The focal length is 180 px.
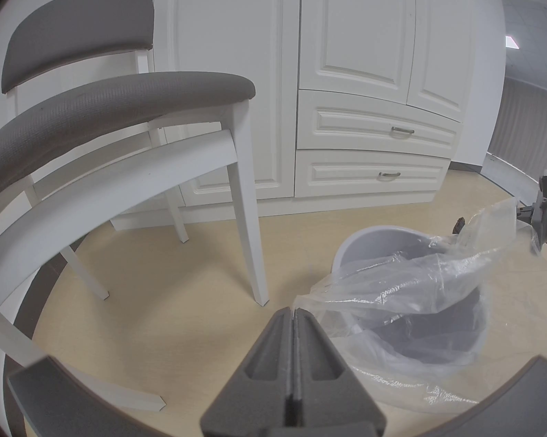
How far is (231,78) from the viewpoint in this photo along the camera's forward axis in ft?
0.44

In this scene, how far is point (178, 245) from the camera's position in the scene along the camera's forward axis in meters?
0.59

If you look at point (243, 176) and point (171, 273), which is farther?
point (171, 273)

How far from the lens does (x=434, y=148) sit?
1.814 feet

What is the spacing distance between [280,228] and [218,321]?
368 mm

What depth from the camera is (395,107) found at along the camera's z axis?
1.519 ft

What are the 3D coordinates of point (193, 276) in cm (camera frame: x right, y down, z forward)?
(-23.3, 16.5, 48.3)

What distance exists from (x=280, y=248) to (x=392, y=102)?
62.1cm

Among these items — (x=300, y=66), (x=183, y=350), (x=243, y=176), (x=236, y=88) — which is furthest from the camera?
(x=300, y=66)

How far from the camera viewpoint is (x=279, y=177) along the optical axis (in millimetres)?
602

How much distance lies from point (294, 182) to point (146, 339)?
0.64m

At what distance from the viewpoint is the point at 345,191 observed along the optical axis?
25.98 inches

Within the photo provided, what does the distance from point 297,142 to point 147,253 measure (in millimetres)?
632

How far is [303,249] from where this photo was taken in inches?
21.83

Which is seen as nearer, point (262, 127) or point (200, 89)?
point (200, 89)

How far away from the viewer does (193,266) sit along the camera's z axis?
1.681ft

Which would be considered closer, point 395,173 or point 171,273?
point 171,273

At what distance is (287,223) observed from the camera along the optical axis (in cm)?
66.8

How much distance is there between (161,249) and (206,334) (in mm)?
360

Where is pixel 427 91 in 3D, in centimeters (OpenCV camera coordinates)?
(55.3, -47.8, 42.3)

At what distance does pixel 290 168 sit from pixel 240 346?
1.723 feet

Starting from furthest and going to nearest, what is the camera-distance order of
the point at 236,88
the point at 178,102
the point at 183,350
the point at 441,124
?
the point at 441,124, the point at 183,350, the point at 236,88, the point at 178,102

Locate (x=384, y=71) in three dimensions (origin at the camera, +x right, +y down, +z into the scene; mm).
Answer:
(340, -474, 398)
